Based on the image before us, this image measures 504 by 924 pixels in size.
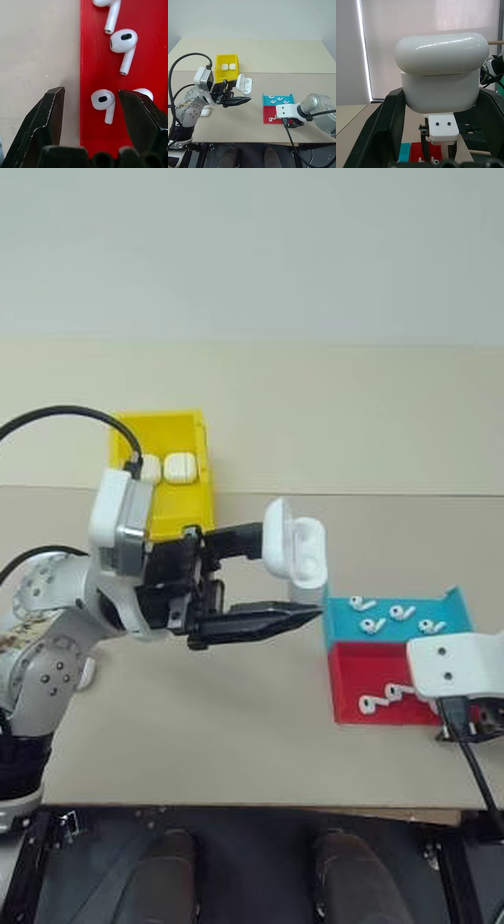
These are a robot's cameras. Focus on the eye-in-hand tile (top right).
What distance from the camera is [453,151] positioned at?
26.5 cm

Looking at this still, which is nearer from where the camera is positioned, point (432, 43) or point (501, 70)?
point (432, 43)

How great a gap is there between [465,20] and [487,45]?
3.427 feet

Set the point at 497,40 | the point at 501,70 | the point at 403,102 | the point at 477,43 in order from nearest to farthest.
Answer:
the point at 477,43, the point at 403,102, the point at 501,70, the point at 497,40

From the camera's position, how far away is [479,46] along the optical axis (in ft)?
0.223

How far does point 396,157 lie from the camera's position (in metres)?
0.070

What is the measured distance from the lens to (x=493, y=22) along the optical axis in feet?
3.094

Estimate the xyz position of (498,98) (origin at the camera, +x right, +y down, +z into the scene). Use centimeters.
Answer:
(4.3, 0.8, 7.2)

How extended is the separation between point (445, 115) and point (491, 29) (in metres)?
0.959

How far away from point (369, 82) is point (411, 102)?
1193mm

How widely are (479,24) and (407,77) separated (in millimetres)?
1066

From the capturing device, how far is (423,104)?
0.090 metres

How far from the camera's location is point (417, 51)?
0.069 meters

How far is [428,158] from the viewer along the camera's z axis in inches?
11.29

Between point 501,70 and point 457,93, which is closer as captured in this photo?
point 457,93

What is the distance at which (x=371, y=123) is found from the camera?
0.064 meters

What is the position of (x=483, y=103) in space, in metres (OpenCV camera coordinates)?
(0.040, 0.012, 0.083)

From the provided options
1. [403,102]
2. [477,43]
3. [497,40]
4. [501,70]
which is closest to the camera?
[477,43]

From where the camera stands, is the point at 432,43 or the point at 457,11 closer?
the point at 432,43

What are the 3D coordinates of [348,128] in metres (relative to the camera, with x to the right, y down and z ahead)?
(-0.246, 0.154, 0.484)

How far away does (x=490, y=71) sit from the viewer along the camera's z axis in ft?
1.133

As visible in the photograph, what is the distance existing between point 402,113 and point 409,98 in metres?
0.011
